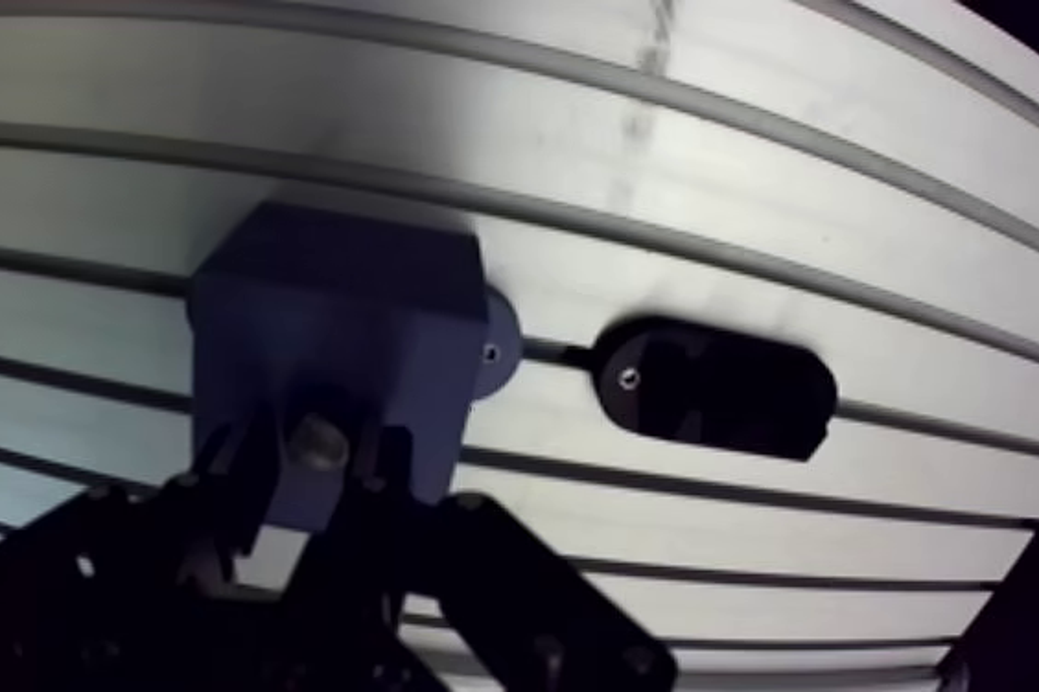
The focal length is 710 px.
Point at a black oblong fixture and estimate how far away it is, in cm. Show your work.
Position in the image: (700, 385)
Endpoints: (703, 444), (722, 329)
Size in pixels = √((722 − 703)² + (444 − 329)²) = 117 px
Real size ≈ 4.3 cm
Depth = focal length × real size ÷ size in pixels = 710 × 4.3 ÷ 117 = 26.1 cm
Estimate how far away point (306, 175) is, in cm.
22.8
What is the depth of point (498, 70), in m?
0.208
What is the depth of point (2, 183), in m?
0.222
